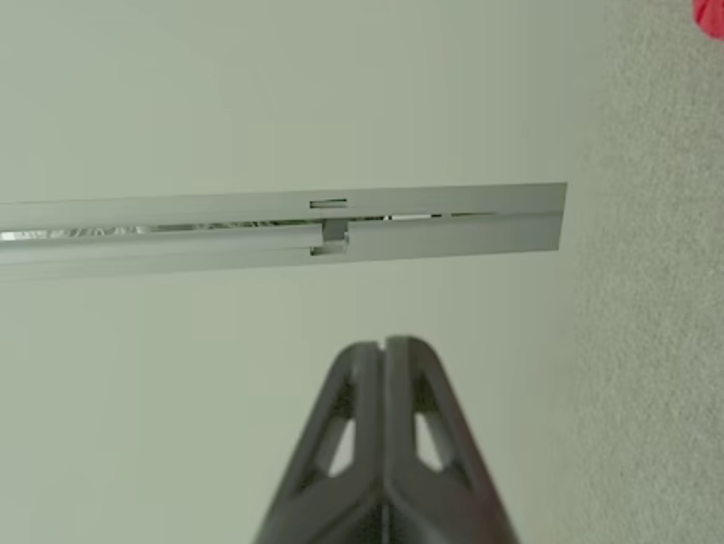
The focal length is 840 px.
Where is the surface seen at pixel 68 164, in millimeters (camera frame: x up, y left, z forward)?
(98, 264, 763)

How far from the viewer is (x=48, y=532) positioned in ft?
3.20

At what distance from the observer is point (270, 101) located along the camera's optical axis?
0.74 m

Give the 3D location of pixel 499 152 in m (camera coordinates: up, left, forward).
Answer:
(0.110, -0.129, 0.779)

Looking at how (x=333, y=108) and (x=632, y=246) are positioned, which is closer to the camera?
(x=632, y=246)

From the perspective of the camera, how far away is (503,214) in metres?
0.81

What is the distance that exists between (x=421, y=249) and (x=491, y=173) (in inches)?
3.99

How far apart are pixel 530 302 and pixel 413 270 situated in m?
0.13

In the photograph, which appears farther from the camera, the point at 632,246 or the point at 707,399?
the point at 632,246

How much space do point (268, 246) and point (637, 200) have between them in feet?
1.75

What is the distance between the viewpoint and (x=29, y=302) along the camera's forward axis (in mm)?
825

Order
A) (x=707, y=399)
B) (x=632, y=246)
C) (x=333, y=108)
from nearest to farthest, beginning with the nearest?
(x=707, y=399), (x=632, y=246), (x=333, y=108)

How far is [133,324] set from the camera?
84.6cm

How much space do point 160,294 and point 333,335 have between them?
17.7 cm

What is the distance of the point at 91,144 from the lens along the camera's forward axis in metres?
0.76

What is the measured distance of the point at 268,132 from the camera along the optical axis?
2.487 feet

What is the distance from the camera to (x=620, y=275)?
1.099 feet

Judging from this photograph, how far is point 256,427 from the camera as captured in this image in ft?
3.02

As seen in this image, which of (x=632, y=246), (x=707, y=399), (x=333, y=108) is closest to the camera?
(x=707, y=399)

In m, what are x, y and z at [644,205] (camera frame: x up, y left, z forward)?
(0.024, -0.104, 0.308)

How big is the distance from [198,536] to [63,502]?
0.16 meters

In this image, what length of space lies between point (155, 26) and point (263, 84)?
101 mm
